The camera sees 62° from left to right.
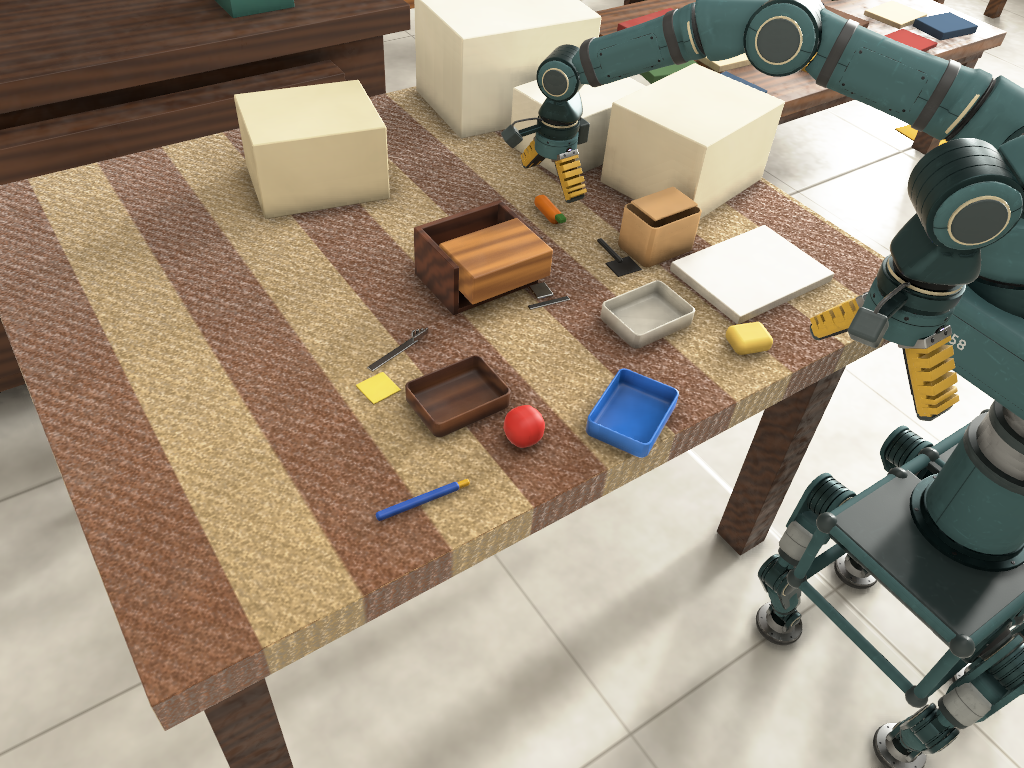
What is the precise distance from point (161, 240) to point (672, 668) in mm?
1272

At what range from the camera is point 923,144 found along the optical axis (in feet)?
10.911

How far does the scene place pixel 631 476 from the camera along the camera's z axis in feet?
3.763

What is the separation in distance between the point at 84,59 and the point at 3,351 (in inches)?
26.78

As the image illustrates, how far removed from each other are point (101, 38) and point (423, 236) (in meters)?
1.040

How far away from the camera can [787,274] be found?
54.49 inches

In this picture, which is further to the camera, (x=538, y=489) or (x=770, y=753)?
(x=770, y=753)

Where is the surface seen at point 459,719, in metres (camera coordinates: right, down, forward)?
(-0.102, 0.651, 1.638)

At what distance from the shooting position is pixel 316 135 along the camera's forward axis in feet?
4.496

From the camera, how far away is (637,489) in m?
2.065

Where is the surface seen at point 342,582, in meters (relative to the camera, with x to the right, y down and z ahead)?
(-0.191, 0.224, 0.953)

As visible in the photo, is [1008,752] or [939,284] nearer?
[939,284]

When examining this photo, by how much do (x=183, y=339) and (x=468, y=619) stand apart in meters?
0.890

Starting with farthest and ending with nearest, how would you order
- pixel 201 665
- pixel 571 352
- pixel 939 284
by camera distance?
pixel 571 352 > pixel 201 665 > pixel 939 284

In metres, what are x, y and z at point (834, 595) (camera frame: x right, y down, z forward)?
(0.720, 0.472, 1.885)

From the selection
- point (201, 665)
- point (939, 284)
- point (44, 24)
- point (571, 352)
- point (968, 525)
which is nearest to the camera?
point (939, 284)

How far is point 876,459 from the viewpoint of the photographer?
7.155 feet

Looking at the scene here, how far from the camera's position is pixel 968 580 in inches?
52.78

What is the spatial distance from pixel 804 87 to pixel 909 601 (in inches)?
71.76

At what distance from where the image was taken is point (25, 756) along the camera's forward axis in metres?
1.543

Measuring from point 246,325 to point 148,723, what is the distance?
862 mm

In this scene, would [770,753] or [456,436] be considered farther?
[770,753]

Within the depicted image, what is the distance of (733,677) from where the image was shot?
1733mm
